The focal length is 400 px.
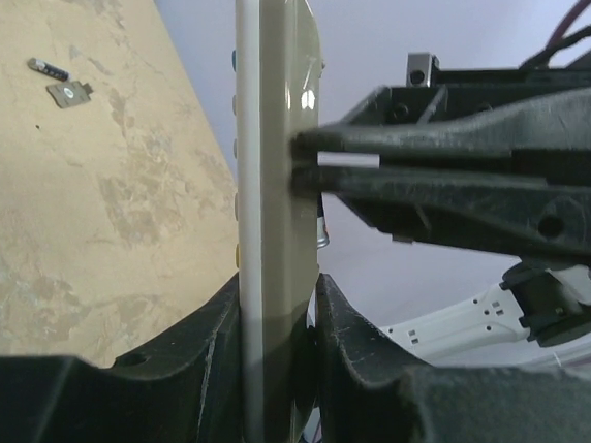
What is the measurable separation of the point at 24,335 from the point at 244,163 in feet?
0.866

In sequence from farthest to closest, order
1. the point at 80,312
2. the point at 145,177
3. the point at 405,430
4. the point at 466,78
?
the point at 145,177, the point at 80,312, the point at 466,78, the point at 405,430

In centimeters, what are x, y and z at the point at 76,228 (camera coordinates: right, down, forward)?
(-19.4, 0.6, 36.0)

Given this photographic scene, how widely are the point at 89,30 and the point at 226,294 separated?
52.8 centimetres

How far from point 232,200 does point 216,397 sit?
0.673 metres

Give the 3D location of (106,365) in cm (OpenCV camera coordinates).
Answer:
(-15.3, 11.7, 33.2)

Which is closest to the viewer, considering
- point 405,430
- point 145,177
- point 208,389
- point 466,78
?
point 405,430

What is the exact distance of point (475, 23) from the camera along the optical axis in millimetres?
703

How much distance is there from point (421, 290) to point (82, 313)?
628 mm

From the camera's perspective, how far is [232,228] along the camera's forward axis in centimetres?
68.7

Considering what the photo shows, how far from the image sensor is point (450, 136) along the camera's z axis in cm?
10.5

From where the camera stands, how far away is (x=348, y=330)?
9.1 centimetres

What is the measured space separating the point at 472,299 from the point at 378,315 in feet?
1.146

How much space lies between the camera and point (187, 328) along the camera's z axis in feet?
0.301

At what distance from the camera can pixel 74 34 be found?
1.555ft

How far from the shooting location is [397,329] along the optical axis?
19.72 inches

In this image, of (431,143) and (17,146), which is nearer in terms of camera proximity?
(431,143)

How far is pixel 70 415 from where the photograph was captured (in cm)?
3.5

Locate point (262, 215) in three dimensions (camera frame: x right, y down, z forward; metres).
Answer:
(-0.008, -0.002, 0.102)

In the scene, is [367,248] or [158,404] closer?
[158,404]

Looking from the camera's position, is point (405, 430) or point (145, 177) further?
point (145, 177)

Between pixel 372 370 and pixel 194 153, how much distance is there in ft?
2.081

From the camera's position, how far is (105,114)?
18.52 inches
